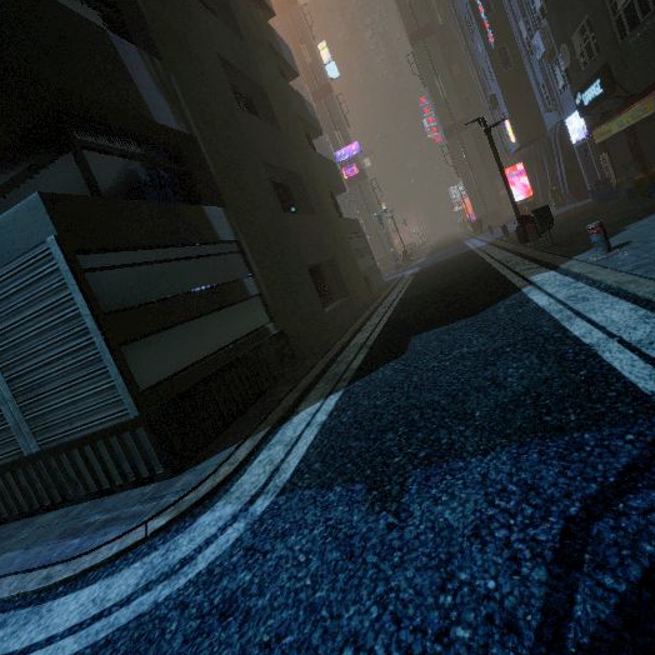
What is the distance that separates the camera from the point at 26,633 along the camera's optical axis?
2979 mm

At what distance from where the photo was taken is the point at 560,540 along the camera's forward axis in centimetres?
183

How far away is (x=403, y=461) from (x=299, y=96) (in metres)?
18.3

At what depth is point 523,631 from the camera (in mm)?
1527

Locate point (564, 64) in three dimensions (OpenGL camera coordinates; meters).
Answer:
(9.72, 10.81, -15.75)

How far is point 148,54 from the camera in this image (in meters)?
7.29

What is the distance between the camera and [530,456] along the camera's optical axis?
2.47 meters

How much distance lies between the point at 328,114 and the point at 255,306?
38.1 m

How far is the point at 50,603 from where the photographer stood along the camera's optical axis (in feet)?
10.7

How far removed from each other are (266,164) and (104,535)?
386 inches

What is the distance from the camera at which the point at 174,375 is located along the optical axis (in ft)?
17.6

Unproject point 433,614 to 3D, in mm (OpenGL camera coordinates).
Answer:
(455, -1228, -1755)

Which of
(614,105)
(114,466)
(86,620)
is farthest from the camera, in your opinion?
(614,105)

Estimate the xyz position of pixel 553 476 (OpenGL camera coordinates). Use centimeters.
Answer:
(126, -83, -222)

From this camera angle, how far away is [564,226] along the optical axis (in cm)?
1230

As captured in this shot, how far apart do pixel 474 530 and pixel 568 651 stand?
0.70m

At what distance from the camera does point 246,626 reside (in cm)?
214

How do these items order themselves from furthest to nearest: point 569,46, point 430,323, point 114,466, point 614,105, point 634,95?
1. point 569,46
2. point 614,105
3. point 634,95
4. point 430,323
5. point 114,466

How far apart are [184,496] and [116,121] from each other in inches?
228

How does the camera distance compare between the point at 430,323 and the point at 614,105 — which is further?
the point at 614,105

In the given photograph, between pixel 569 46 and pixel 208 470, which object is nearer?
pixel 208 470

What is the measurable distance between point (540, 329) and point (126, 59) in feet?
25.2

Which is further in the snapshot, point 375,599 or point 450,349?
point 450,349
